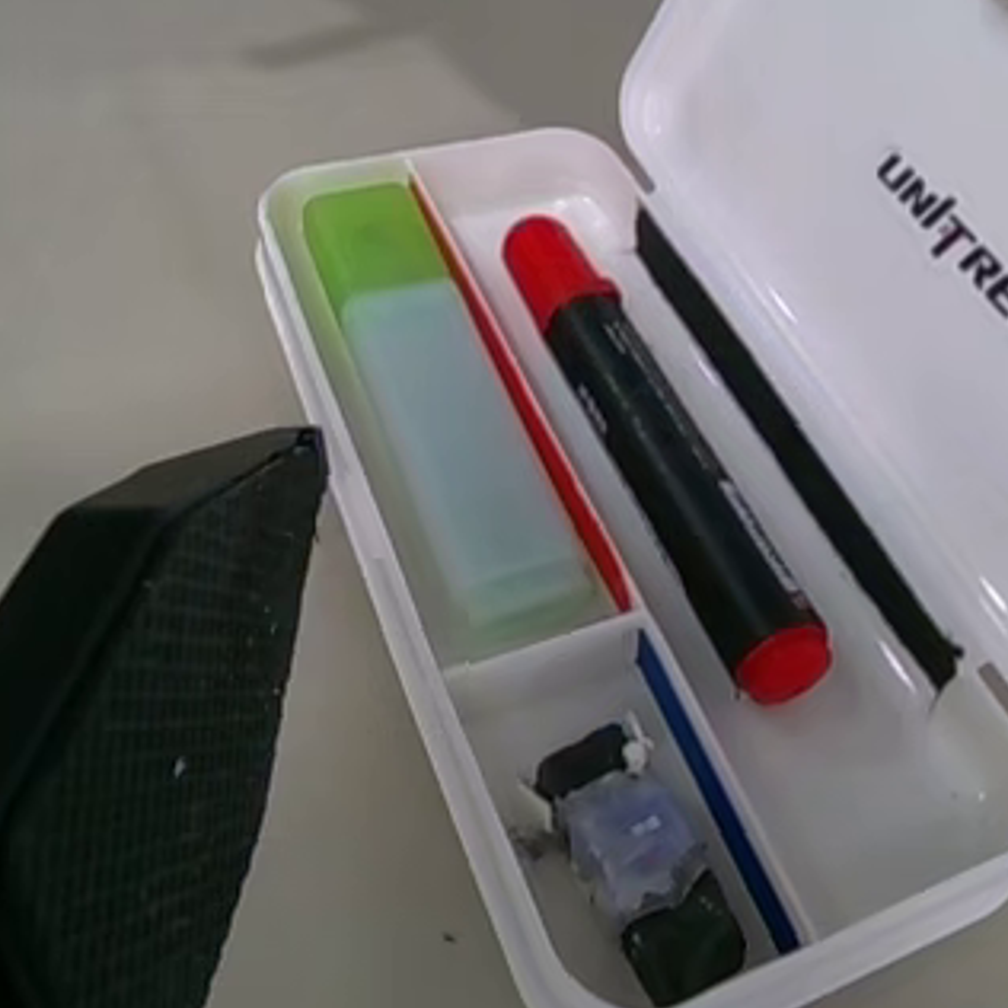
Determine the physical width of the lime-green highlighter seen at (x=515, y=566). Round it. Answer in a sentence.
To grasp the lime-green highlighter seen at (x=515, y=566), the gripper must open about 0.03 m.

